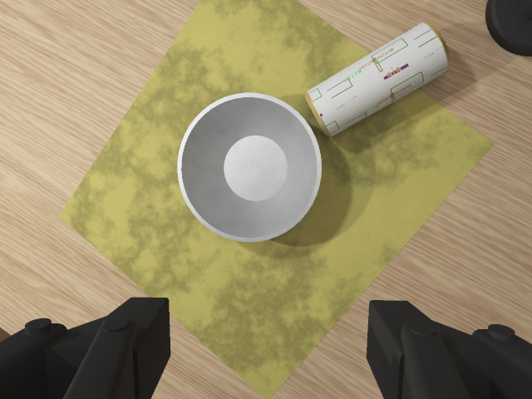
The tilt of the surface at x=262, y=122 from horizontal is 44°.
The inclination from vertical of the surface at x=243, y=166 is 90°.
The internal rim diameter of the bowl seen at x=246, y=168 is 14.6 centimeters.
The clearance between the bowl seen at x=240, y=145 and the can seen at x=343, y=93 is 0.9 centimeters.
